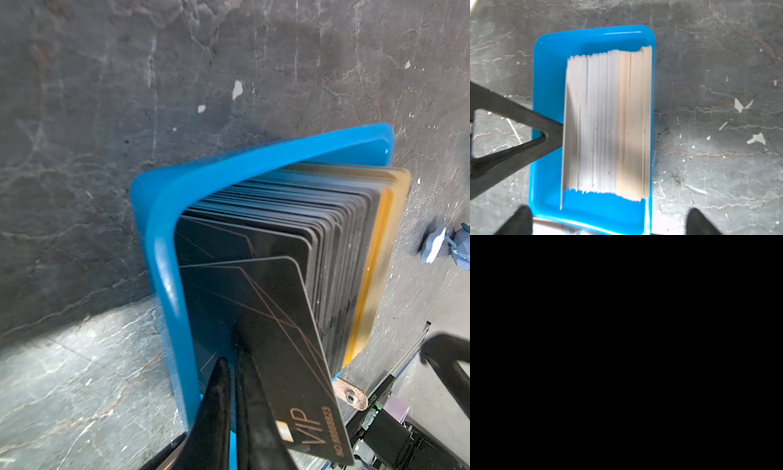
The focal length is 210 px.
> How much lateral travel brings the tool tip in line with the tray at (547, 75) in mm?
left 48 mm
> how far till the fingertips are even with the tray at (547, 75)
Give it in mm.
95 mm
